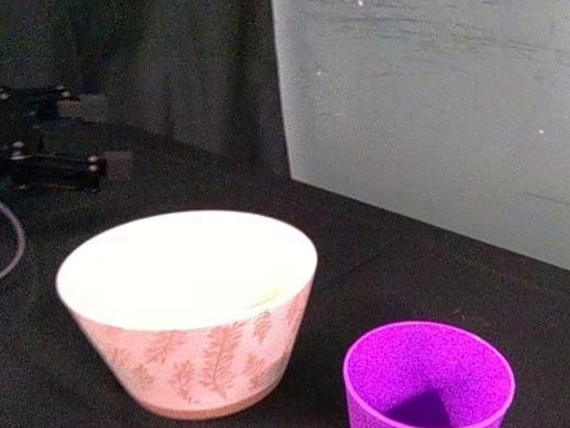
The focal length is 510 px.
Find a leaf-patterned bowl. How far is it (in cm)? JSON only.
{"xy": [189, 301], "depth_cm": 33.9}
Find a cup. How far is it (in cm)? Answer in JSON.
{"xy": [429, 389], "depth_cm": 22.9}
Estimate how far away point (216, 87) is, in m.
0.889
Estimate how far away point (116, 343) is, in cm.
23.3
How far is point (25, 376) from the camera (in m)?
0.308
